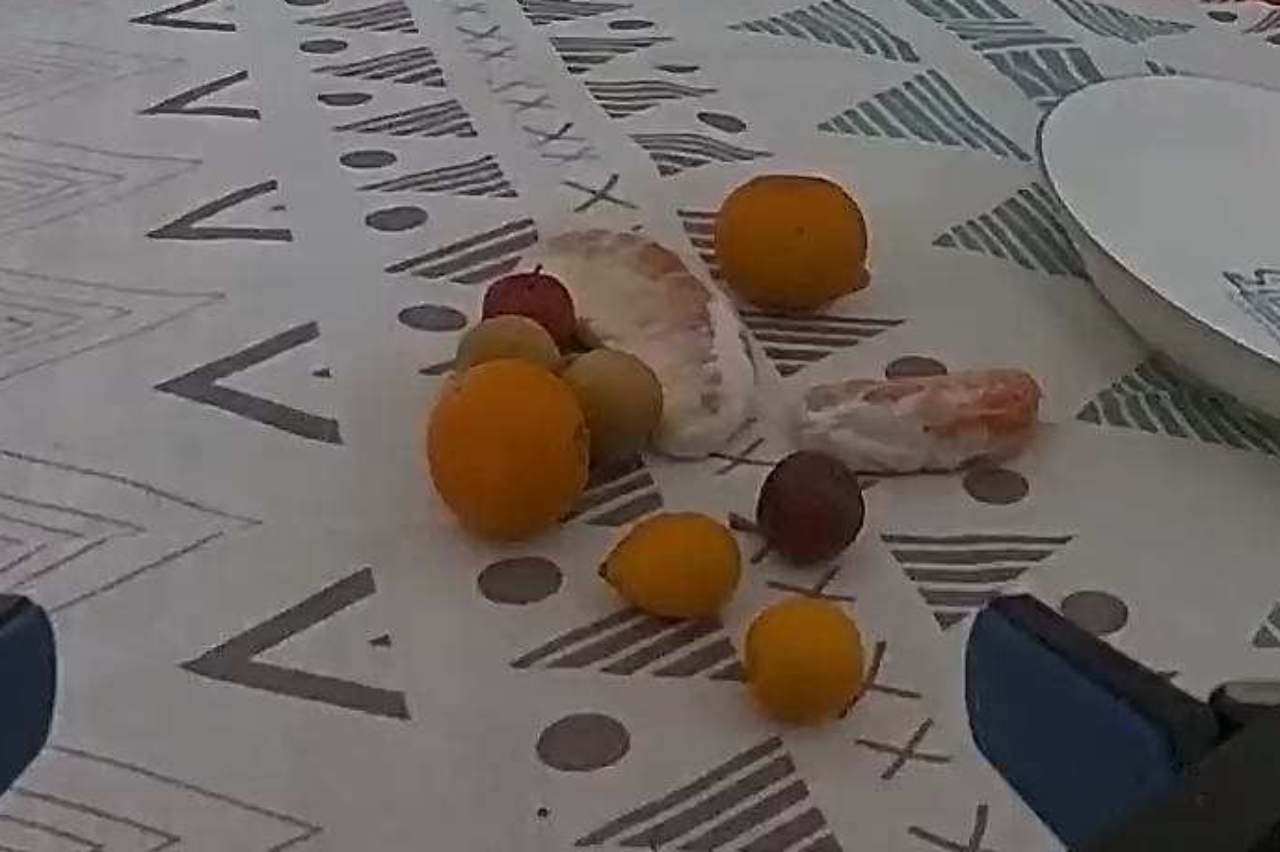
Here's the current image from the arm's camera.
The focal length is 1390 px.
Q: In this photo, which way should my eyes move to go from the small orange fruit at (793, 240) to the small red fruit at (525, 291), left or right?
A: left
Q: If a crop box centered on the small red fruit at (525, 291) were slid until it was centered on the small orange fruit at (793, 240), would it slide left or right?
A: right
